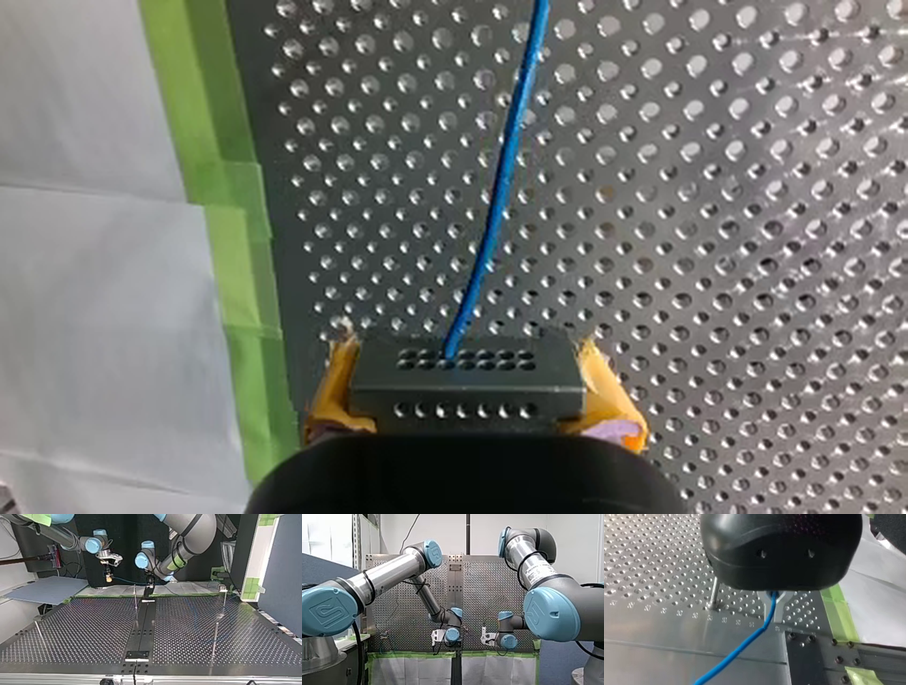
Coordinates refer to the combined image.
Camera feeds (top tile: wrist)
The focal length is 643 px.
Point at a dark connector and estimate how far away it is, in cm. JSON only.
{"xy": [468, 371], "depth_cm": 11.7}
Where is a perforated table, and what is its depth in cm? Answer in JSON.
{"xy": [727, 215], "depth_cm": 32.3}
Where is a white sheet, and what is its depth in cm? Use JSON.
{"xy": [97, 266], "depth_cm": 42.8}
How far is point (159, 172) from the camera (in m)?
0.385
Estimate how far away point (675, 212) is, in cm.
32.8
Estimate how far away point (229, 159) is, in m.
0.370
